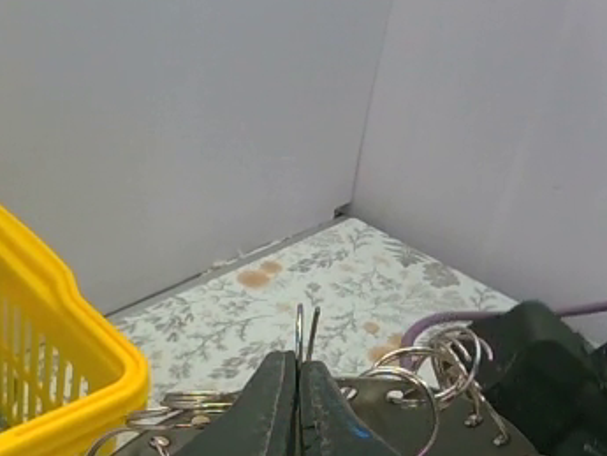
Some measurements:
I'd like to know how much farther the spot at pixel (505, 301) is than the spot at pixel (141, 102) from where the camera is. (Unit: centimetres) Round it.
21 cm.
how far away is the spot at pixel (284, 321) from the camera in this shot
(Unit: centimetres) Round it.
80 cm.
Say how far the spot at pixel (577, 235) is from the spot at pixel (558, 199). (Unit: centimetres) Round it.
5 cm.
Is it more than 160 cm from the camera to the spot at pixel (577, 235)?
No.
distance camera the spot at pixel (514, 53)
(Unit: centimetres) Round it.
88 cm.
